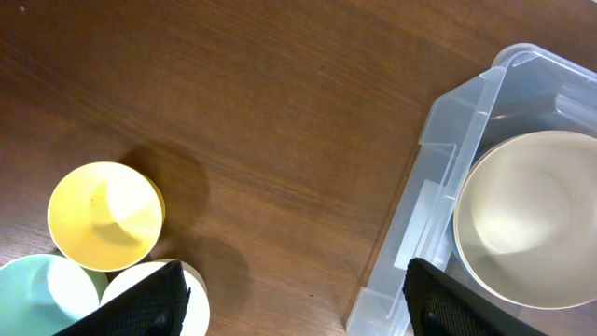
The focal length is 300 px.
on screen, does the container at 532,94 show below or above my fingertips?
above
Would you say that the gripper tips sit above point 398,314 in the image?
yes
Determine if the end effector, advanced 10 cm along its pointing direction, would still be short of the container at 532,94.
yes
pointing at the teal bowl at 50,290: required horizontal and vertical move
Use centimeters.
30.6 cm to the left / 22.5 cm down
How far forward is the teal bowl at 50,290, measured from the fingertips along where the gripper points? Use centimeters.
approximately 19.4 cm
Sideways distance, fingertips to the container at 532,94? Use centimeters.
27.8 cm to the right
